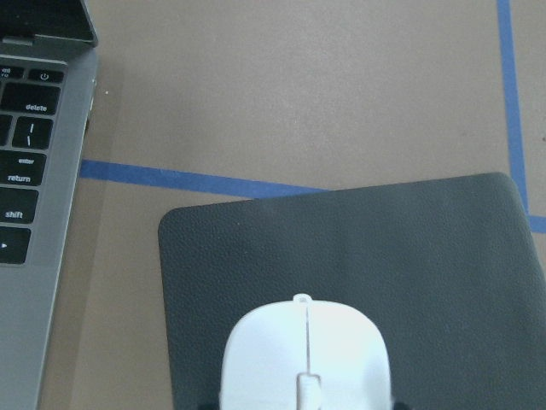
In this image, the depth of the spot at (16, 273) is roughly 180 mm.
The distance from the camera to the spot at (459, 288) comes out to 213 mm.
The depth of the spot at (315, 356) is 133 mm.
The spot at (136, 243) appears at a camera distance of 198 mm.
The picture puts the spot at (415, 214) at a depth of 221 mm.
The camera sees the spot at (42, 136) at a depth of 197 mm.
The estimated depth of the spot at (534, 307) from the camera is 217 mm.
